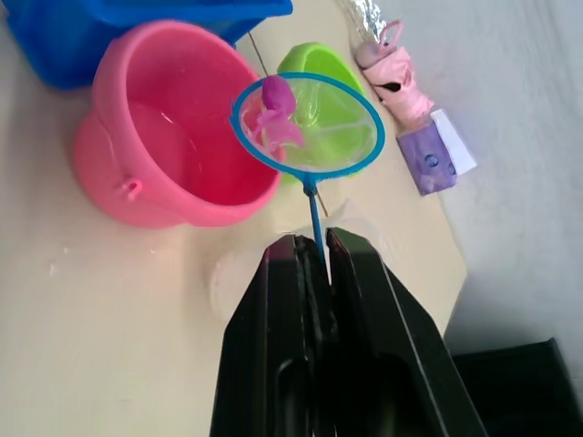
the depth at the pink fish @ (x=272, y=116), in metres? approx. 0.179 metres
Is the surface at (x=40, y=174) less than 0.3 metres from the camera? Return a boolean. true
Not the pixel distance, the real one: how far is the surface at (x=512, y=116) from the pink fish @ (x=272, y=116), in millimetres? approx. 583 millimetres
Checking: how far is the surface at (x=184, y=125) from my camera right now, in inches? approx. 10.5 inches
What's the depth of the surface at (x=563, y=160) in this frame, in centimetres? approx. 58.9 centimetres
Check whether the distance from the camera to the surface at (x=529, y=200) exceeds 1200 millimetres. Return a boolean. false
